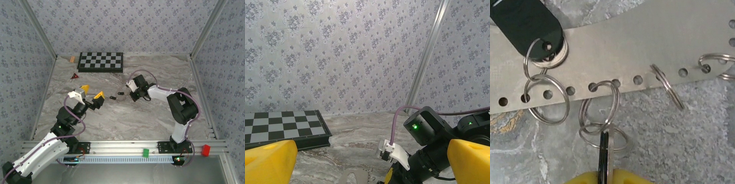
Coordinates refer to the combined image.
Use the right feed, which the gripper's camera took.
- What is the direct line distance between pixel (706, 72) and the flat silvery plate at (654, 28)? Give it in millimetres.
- ~31 mm
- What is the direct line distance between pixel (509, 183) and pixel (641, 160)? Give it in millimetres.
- ~59 mm
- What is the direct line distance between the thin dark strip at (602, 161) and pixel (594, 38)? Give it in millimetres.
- ~59 mm
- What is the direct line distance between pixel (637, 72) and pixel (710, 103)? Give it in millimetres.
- ~35 mm
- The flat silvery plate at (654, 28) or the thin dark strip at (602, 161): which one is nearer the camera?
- The thin dark strip, I think.
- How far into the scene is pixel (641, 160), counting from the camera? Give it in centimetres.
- Roughly 11.5 cm from the viewpoint.
